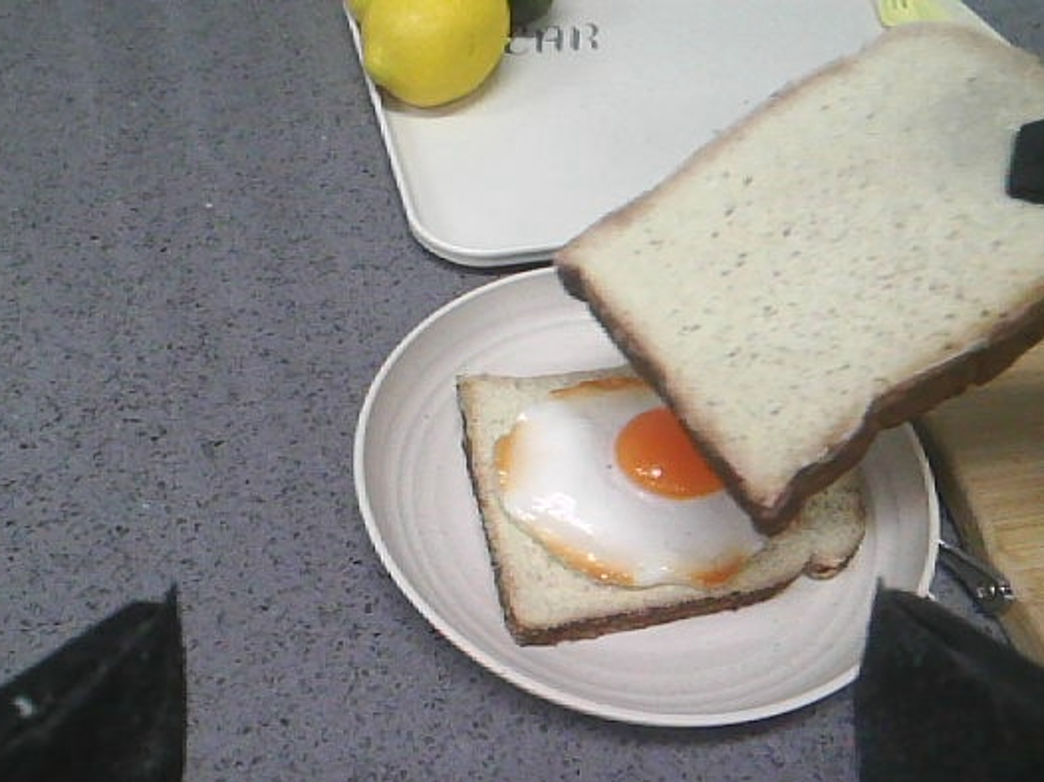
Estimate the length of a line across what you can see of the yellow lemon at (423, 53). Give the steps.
Actual size ≈ 7.0 cm
Edges: (364, 53), (501, 53)
Size in the image = 501 - 364 = 137 px
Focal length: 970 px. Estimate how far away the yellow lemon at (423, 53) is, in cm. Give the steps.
Depth = focal length × actual size / size in the image = 970 × 7.0 / 137 = 49.6 cm
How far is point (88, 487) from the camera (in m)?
0.341
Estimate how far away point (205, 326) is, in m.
0.397
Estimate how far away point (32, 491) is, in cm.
33.8
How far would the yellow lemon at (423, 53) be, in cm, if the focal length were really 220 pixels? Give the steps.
Depth = focal length × actual size / size in the image = 220 × 7.0 / 137 = 11.2 cm
